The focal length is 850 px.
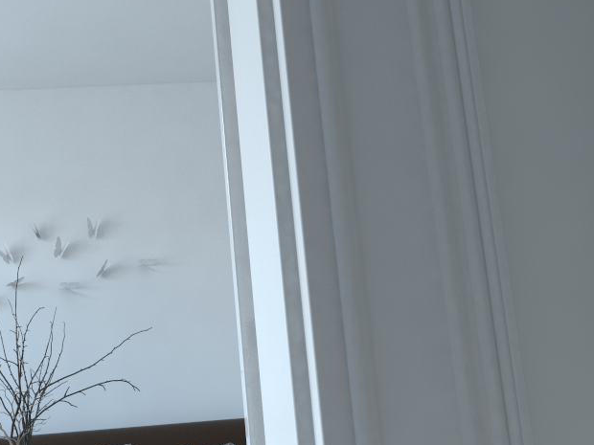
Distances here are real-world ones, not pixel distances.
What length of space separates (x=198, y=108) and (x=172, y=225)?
0.72m

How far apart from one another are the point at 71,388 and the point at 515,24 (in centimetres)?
406

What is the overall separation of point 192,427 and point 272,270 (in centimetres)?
372

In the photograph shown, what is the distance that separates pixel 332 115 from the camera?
749 millimetres

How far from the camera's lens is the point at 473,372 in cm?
72

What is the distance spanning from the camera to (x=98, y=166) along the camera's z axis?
15.8 ft

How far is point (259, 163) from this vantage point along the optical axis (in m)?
0.85

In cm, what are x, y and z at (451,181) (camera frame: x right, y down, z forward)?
(13, -4, 76)

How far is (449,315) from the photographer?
0.72 meters

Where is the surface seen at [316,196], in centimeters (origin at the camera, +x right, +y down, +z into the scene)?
(2, -2, 74)

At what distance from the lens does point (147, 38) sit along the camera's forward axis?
4433 millimetres

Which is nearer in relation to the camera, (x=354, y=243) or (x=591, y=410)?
(x=354, y=243)

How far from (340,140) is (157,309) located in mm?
4061

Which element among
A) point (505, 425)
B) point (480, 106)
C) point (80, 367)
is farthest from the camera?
point (80, 367)

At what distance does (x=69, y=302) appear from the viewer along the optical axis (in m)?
4.61

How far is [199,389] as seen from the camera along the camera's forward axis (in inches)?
182

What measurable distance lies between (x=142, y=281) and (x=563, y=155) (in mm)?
4045

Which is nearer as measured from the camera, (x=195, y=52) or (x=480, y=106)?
(x=480, y=106)

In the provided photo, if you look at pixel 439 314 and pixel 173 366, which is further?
pixel 173 366

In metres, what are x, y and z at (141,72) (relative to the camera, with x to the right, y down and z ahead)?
(-0.89, -0.85, 4.83)

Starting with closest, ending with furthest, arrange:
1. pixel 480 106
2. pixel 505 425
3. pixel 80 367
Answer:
pixel 505 425 → pixel 480 106 → pixel 80 367

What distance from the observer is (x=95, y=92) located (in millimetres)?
4930

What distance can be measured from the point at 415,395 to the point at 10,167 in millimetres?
4411
